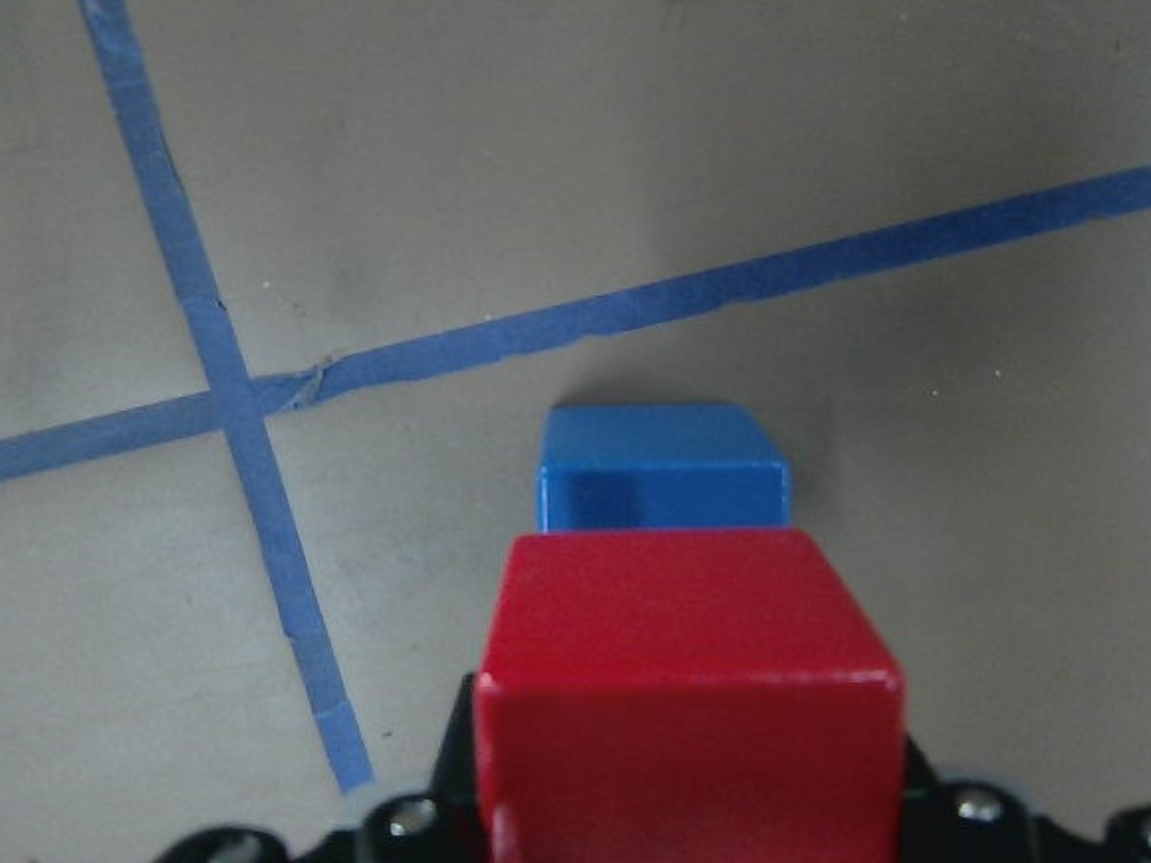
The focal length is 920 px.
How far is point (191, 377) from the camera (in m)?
0.220
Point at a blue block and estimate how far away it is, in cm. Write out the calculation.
Pixel: (661, 469)
Edge pixels: (539, 468), (787, 464)
Span in pixels = √((787 - 539)² + (468 - 464)²) = 248 px
Physical span ≈ 4.7 cm
Distance = focal length · physical span / span in pixels = 920 · 4.7 / 248 = 17.4 cm
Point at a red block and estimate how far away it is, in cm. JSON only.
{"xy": [681, 707], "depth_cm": 11.7}
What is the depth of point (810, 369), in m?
0.222
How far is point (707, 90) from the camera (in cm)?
20.8
